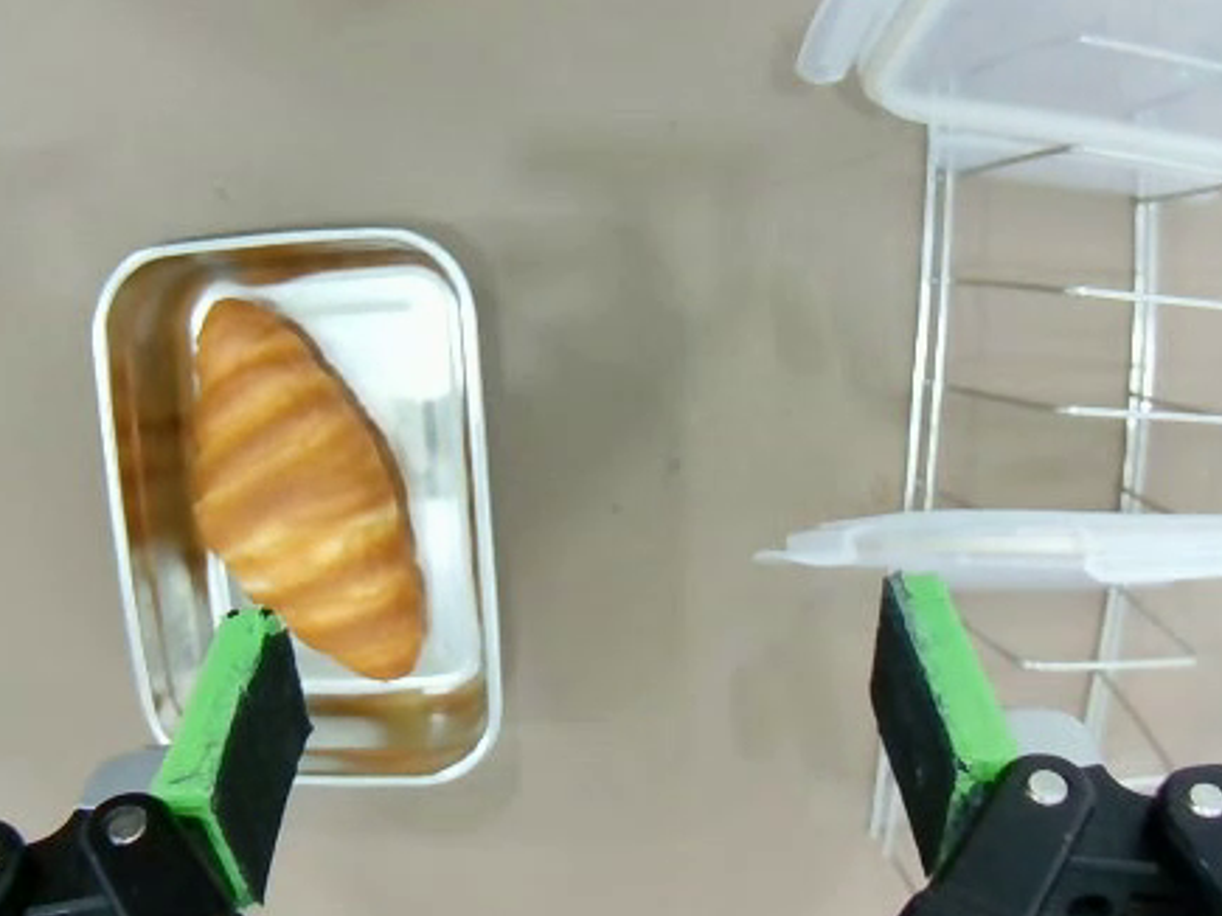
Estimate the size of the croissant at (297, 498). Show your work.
Actual size: about 12.3 cm
Edge pixels: (257, 308), (330, 652)
Size in pixels = sqrt((330 - 257)^2 + (652 - 308)^2) = 352 px
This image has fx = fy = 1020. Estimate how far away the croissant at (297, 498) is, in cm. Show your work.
Distance = focal length * actual size / size in pixels = 1020 * 12.3 / 352 = 35.6 cm
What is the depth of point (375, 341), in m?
0.362
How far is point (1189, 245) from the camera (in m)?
0.353
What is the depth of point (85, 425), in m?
0.371
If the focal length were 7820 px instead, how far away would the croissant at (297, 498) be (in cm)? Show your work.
Distance = focal length * actual size / size in pixels = 7820 * 12.3 / 352 = 273.3 cm
